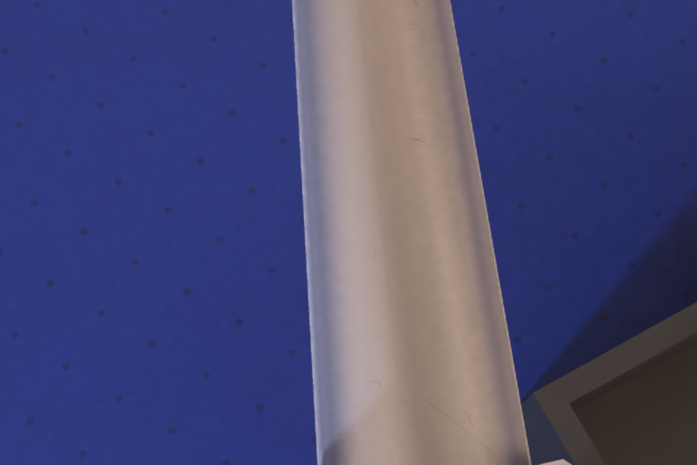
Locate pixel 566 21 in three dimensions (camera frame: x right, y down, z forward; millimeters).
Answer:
(157, -152, 840)

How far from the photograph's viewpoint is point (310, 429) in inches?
29.93

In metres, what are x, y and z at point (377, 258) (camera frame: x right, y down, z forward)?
(0.006, 0.006, 0.258)

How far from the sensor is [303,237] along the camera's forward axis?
796 millimetres

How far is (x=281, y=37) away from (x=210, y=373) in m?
0.246

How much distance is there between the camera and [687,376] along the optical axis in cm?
76.5

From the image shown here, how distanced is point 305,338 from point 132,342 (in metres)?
0.115

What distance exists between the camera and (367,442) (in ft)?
0.768

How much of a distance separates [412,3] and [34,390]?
1.762ft

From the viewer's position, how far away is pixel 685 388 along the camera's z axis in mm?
763

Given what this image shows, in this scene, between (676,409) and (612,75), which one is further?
(612,75)

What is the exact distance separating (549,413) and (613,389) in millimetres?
185

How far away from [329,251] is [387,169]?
2.3 centimetres

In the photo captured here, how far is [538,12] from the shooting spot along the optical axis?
842 millimetres

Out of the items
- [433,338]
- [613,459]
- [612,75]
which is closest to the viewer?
[433,338]

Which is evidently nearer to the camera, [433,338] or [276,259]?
[433,338]

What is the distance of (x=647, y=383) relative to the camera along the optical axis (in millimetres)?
764

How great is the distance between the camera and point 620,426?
75.6cm

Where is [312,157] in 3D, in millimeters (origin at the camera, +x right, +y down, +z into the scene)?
(-9, -19, 290)

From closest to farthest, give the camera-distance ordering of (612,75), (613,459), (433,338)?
(433,338)
(613,459)
(612,75)

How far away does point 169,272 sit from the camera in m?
0.790

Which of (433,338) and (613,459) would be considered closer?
(433,338)

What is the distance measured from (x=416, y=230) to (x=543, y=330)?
53.3 centimetres
